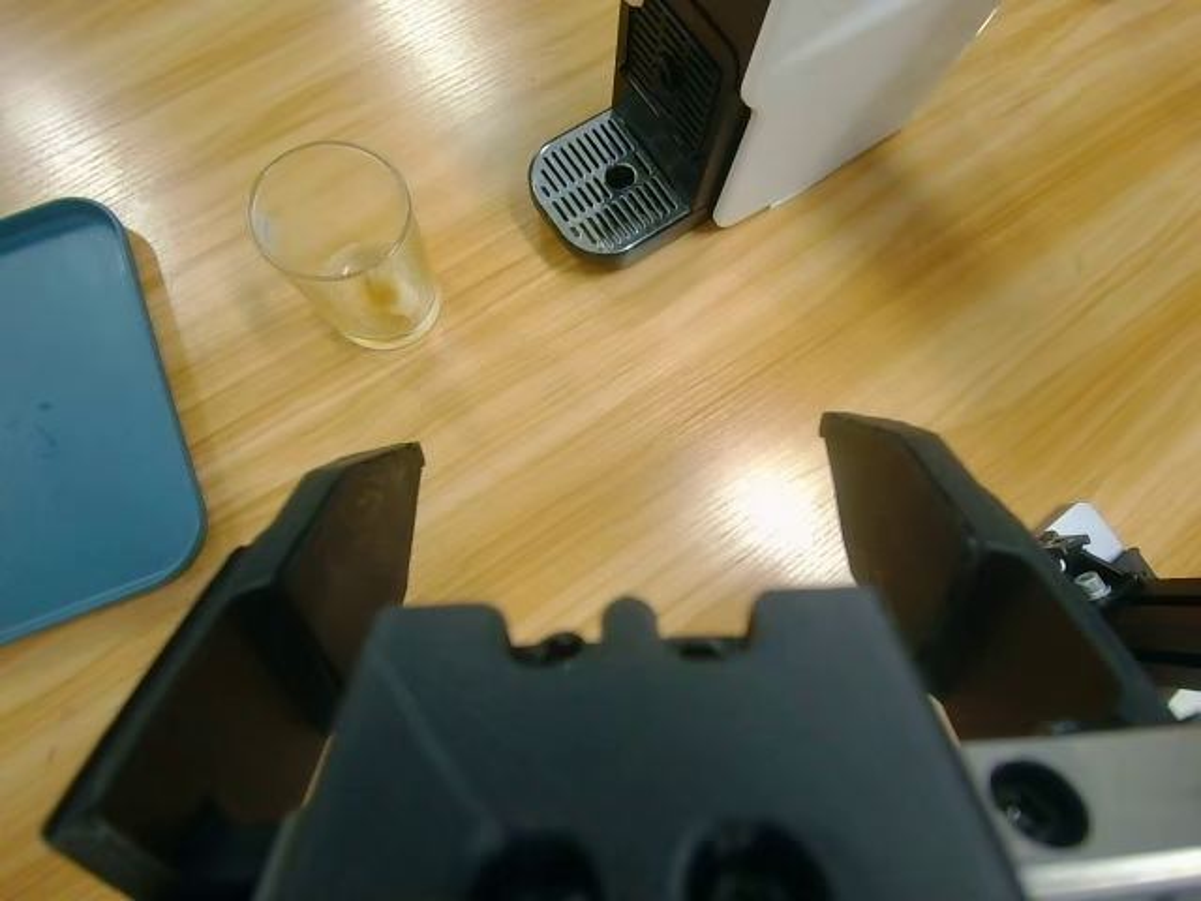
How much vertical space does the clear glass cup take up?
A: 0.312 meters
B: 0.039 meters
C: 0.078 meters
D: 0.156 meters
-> C
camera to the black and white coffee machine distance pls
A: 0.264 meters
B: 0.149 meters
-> A
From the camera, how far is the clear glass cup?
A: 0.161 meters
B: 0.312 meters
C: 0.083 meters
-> B
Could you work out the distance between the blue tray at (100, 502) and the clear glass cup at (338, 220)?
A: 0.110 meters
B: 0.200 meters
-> B
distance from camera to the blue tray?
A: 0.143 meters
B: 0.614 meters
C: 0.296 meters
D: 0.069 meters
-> C
